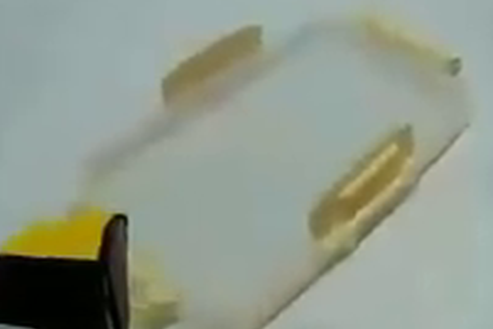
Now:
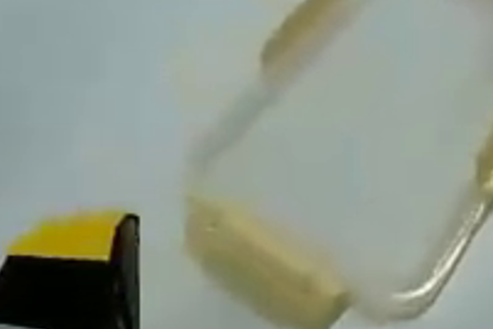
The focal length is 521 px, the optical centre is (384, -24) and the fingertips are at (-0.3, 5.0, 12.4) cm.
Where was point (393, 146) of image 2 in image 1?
[261, 192]
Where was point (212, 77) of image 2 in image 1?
[130, 102]
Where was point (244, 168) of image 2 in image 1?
[133, 186]
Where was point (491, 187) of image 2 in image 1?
[328, 247]
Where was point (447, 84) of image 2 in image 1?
[330, 145]
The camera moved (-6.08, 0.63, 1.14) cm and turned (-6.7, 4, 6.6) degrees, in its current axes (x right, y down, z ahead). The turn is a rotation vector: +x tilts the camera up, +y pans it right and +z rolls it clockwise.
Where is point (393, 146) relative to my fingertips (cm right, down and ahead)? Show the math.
In image 1: (261, 192)
Lens distortion: large, but it mostly cancels out here
Corrected for the turn = (261, 192) rotated by (6.7, -4, -6.6) degrees = (250, 141)
Shift in x = 250 − 393 = -143 px
Pixels from centre = 250 − 384 = -134 px
Depth = (focal length × move right − pixels from centre × move ahead) / shift = (521 × (-6.08) − (-134) × 1.14) / (-143) = (-3167.68 − (-152.76)) / (-143) = -3014.92 / (-143) = 21.1 cm
Right of the camera ≈ 0.4 cm
Down from the camera ≈ 7.1 cm
Offset = (right, down, depth) − fingertips = (0.4, 7.1, 21.1) − (-0.3, 5.0, 12.4) = (0.7, 2.1, 8.7) cm
Between the fingers? no
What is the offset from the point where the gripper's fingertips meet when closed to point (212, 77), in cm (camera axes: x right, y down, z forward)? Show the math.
In image 1: (130, 102)
Lens distortion: too large to triangulate
Estimated depth ≈ 22.7 cm
Right of the camera ≈ -7.9 cm
Down from the camera ≈ 4.6 cm
Offset = (right, down, depth) − fingertips = (-7.9, 4.6, 22.7) − (-0.3, 5.0, 12.4) = (-7.6, -0.4, 10.3) cm
Between the fingers? no
